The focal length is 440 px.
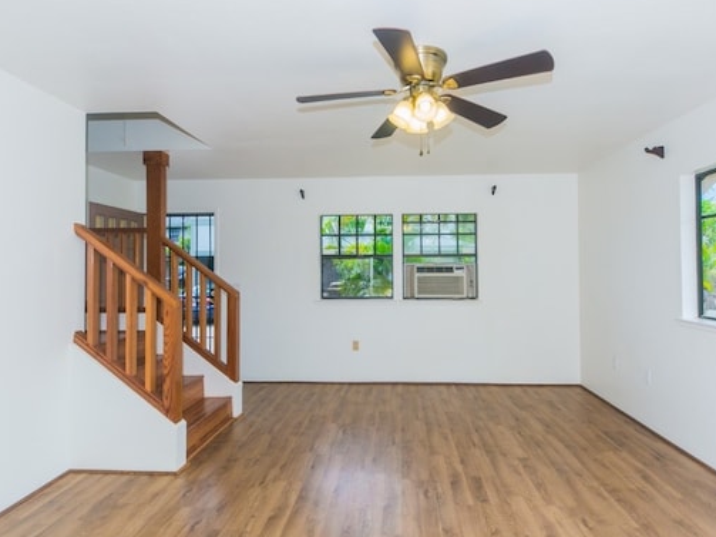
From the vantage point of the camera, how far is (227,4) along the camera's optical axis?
1812 mm

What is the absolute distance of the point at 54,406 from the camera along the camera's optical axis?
9.51ft

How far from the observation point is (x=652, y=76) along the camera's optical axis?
242cm

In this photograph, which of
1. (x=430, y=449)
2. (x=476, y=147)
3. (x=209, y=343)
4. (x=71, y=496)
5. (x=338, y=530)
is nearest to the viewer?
(x=338, y=530)

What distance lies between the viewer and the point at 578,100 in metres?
2.79

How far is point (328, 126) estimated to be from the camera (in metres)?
3.33

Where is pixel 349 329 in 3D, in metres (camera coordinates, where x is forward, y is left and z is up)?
(5.24, 0.09, -0.72)

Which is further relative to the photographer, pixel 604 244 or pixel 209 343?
pixel 209 343

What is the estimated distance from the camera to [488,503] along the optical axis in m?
2.50

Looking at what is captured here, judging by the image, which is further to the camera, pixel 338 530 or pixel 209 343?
pixel 209 343

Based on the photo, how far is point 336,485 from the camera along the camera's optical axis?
2756 mm

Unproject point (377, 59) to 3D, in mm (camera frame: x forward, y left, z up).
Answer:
(2225, -104, 1065)

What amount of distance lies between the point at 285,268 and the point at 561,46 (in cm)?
388

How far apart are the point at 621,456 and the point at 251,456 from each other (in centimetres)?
262

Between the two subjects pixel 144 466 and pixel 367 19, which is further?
pixel 144 466

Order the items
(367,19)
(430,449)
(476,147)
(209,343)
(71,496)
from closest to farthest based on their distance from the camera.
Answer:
1. (367,19)
2. (71,496)
3. (430,449)
4. (476,147)
5. (209,343)

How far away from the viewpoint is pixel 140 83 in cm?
262

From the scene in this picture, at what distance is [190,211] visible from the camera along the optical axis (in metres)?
5.45

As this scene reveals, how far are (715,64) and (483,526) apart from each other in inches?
108

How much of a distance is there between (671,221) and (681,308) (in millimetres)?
653

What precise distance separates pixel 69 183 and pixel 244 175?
2.26m

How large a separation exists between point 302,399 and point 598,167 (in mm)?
3861

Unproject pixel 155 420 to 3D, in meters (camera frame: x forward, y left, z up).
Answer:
(2.98, 1.32, -1.00)
